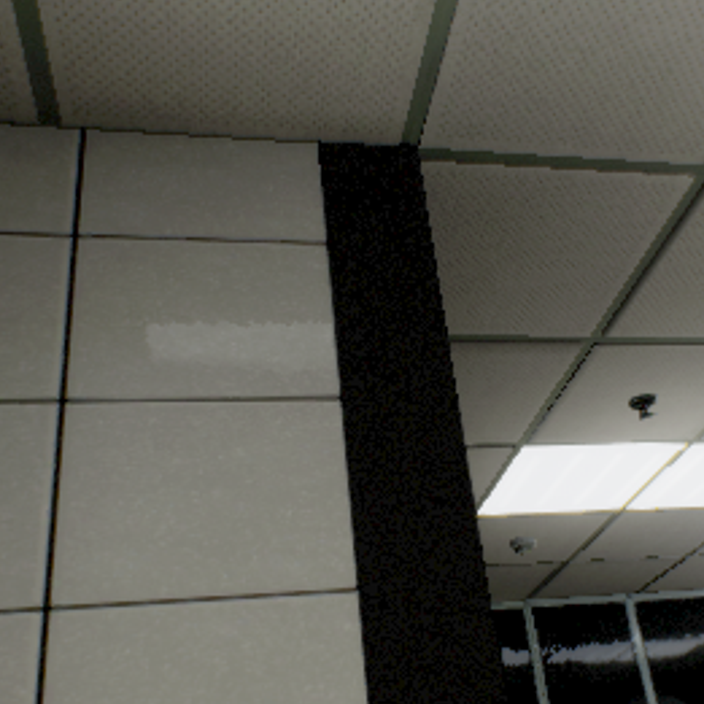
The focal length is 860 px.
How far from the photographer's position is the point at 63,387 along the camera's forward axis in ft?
6.76

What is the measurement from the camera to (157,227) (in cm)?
235

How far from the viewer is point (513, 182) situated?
2.77 metres

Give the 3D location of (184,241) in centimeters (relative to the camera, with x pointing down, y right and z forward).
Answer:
(-28, -43, 234)

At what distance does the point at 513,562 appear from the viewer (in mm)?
6157

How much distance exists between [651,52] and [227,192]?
1225mm

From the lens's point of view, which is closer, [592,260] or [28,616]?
[28,616]

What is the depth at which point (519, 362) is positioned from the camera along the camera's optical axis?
12.3ft

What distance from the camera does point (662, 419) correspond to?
4.34 m

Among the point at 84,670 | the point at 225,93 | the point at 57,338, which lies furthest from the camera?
the point at 225,93

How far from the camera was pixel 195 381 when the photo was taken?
2115 mm

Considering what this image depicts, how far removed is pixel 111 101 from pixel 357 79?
2.15ft

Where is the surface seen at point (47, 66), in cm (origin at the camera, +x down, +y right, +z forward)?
(-72, -77, 232)

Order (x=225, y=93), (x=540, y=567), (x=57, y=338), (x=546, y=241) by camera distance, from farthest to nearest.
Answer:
(x=540, y=567), (x=546, y=241), (x=225, y=93), (x=57, y=338)

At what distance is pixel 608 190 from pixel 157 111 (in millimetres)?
1430

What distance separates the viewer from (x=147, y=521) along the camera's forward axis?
1.91 metres

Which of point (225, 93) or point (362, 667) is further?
point (225, 93)

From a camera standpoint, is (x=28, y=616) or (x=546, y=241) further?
(x=546, y=241)

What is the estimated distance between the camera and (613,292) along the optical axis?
334 cm

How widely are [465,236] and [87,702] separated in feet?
6.29

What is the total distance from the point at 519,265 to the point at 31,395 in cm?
179

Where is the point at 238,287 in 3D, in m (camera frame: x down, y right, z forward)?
(-0.16, -0.29, 2.28)

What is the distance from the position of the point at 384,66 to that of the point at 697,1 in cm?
83
